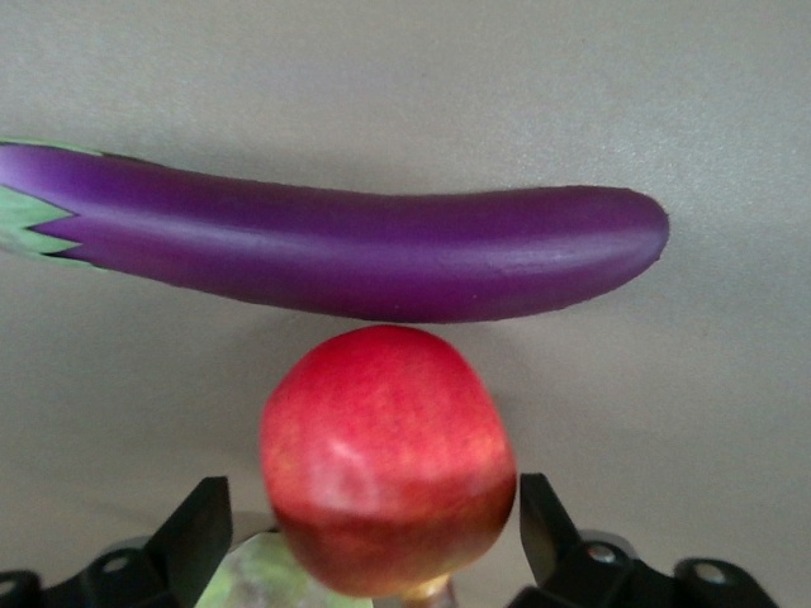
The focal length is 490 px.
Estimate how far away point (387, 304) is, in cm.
15.2
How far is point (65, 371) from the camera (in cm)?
18.9
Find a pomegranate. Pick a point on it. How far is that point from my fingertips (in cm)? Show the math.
Where the fingertips would meet: at (376, 484), depth ≈ 16.4 cm
Pomegranate: at (387, 456), depth ≈ 12.4 cm
Forward = object depth - fingertip depth = 12.4 - 16.4 = -4.0 cm
Right of the fingertips ≈ 0.5 cm
Down from the fingertips ≈ -2.2 cm
Total distance = √(forward² + right² + down²) = √((-4.0)² + 0.5² + (-2.2)²) = 4.6 cm
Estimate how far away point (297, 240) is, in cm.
14.7
